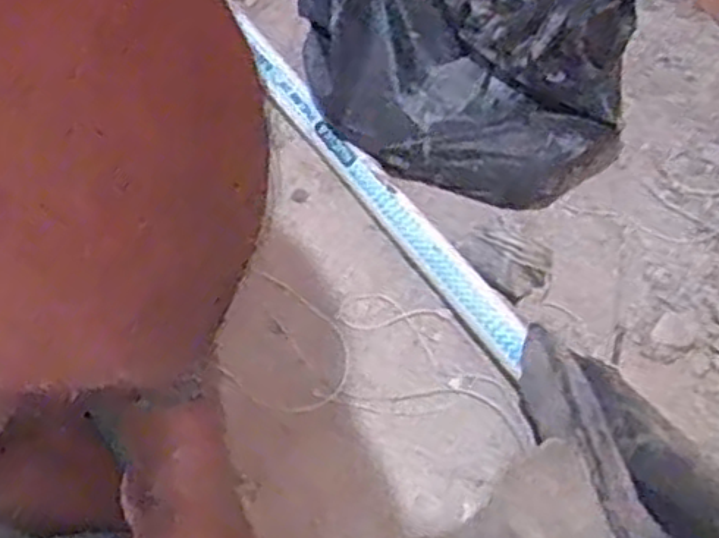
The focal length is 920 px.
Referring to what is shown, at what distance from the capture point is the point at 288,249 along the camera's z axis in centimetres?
60.6

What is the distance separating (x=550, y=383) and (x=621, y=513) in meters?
0.08

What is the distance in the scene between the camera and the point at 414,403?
0.56m

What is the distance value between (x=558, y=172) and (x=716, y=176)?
0.394 feet

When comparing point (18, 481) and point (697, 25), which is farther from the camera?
point (697, 25)

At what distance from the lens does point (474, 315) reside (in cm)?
57.7

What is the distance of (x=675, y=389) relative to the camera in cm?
58.5

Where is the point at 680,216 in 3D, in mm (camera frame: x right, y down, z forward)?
(216, -37, 648)

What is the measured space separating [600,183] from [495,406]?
0.625ft

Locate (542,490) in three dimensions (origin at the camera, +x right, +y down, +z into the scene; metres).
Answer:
(0.092, 0.112, 0.491)

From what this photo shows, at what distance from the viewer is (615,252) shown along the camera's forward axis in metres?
0.63

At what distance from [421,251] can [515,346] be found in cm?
8.8

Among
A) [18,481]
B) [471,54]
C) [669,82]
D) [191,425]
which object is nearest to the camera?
[191,425]

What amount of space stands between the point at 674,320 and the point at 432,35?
24.0cm

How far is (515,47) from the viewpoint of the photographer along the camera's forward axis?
589 millimetres

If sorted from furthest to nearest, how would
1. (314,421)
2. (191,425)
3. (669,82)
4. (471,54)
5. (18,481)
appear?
1. (669,82)
2. (471,54)
3. (314,421)
4. (18,481)
5. (191,425)

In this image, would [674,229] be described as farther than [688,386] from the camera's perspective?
Yes

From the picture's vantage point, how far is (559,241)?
0.63 m

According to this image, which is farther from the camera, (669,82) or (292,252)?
(669,82)

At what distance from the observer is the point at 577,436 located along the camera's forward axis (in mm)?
500

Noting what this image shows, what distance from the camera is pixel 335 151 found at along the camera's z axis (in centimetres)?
62.7

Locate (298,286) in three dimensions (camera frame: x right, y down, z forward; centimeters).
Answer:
(-4.0, 1.1, 59.7)

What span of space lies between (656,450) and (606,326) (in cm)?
11.1
